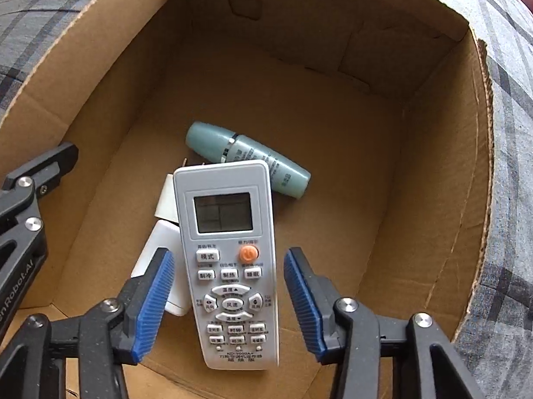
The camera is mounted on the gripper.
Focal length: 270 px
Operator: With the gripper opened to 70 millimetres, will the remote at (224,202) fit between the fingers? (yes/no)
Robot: yes
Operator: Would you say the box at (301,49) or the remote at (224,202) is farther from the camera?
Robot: In this photo, of the box at (301,49) and the remote at (224,202), the more distant one is the box.
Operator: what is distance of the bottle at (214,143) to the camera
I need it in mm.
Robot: The estimated depth of the bottle at (214,143) from the camera is 172 millimetres.
